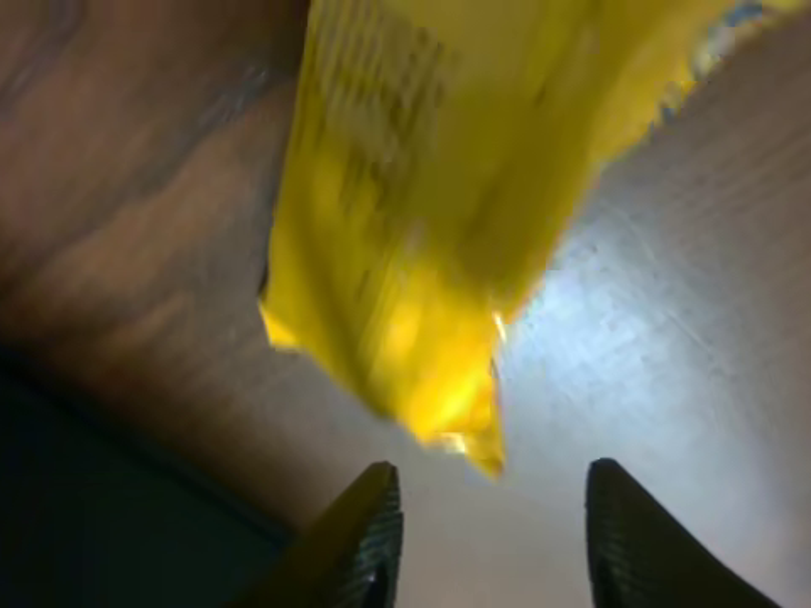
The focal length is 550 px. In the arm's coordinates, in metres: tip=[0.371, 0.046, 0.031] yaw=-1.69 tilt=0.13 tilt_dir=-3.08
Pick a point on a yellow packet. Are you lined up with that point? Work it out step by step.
Yellow packet: at (475, 100)
Where the gripper would land: (484, 449)
Gap right in the image ≈ -0.002 m
Gap up in the image ≈ 0.065 m
Image right, in the arm's axes = (cos(yaw), sin(yaw)) = (cos(-1.69), sin(-1.69)) = (-0.119, -0.993)
Image up, in the arm's axes = (-sin(yaw), cos(yaw)) = (0.993, -0.119)
Move = gap right * image right + gap up * image up = -0.002 * (-0.119, -0.993) + 0.065 * (0.993, -0.119) = (0.065, -0.006) m
Target = tip + move = (0.371, 0.046) + (0.065, -0.006) = (0.436, 0.040) m
Length of the move = sqrt(0.065^2 + (-0.006)^2) = 0.065 m
Lined up (within 0.02 m)? 0.065 >= 0.02, so no
